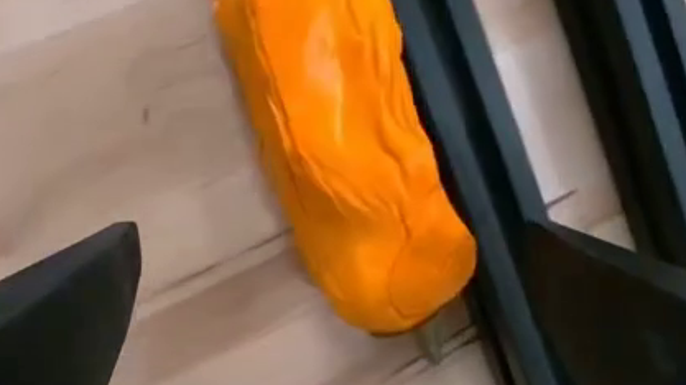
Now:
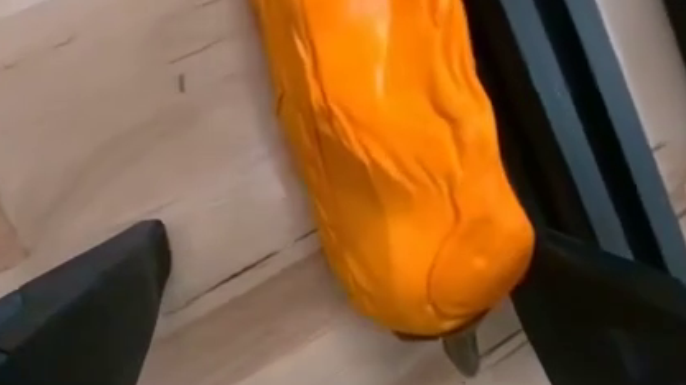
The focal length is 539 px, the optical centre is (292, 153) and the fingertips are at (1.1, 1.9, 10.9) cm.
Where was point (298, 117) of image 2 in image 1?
[274, 158]
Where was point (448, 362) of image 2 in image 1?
[413, 351]
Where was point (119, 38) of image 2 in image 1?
[102, 72]
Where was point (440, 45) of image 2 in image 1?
[384, 99]
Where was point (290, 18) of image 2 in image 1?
[263, 81]
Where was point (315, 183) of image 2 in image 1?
[289, 206]
